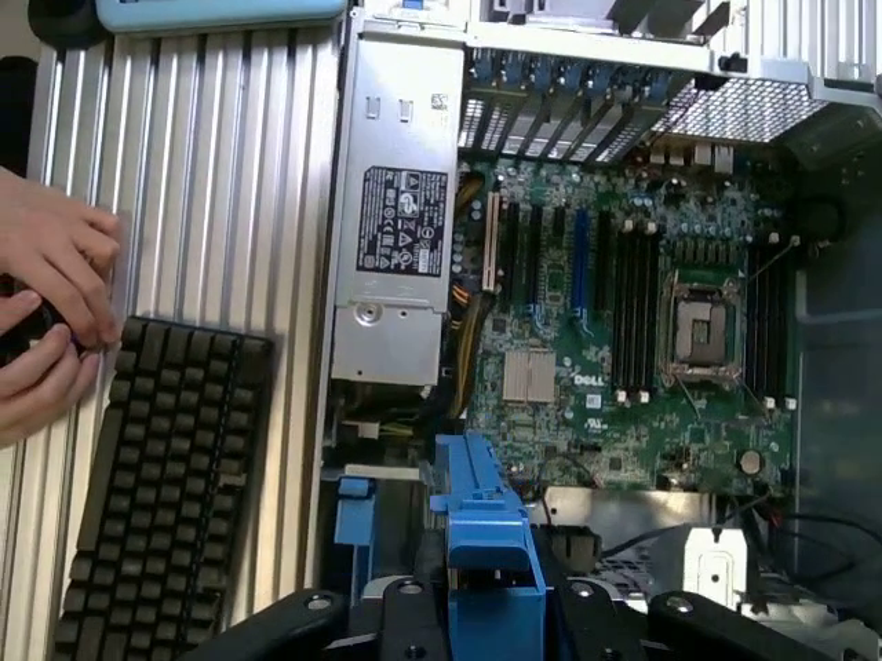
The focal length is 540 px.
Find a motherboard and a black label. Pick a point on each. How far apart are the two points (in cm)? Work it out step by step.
Motherboard: at (636, 358), depth ≈ 48.1 cm
Black label: at (403, 200), depth ≈ 32.7 cm
Difference across the image ≈ 22.1 cm
Depth difference = 48.1 - 32.7 = 15.4 cm
Distance = √(difference across the image² + depth difference²) = √(22.1² + 15.4²) = 26.9 cm
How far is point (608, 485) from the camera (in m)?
0.474
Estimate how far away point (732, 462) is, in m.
0.484
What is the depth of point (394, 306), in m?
0.323
